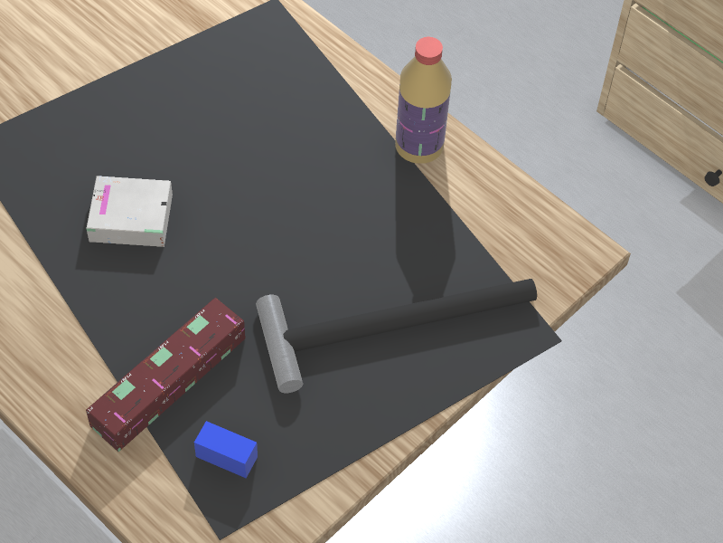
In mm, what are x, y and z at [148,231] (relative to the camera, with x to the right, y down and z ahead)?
(-239, -45, 1731)

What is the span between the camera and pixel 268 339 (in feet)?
5.47

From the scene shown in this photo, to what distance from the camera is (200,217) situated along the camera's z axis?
1.78 metres

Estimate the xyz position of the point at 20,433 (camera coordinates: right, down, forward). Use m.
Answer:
(-0.360, 0.170, 1.628)

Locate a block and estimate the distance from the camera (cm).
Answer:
[226, 449], 158.1 cm

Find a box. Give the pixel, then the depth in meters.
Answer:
(129,211), 1.745 meters

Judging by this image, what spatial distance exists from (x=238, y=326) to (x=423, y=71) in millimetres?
350

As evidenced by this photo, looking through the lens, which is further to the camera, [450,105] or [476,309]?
[450,105]

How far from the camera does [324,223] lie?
1779 millimetres

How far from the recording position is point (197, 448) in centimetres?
159.2

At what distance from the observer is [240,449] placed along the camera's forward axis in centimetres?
158.1

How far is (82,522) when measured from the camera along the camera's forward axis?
238.7cm

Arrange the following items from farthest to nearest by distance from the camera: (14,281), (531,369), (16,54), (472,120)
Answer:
(472,120) > (531,369) > (16,54) > (14,281)

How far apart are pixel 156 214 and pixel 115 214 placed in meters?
0.05

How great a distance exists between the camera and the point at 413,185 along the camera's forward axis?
1812 millimetres

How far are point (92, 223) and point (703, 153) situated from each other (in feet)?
4.34

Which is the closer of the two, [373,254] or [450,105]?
[373,254]

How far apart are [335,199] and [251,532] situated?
0.42 m

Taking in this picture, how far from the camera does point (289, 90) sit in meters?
1.89
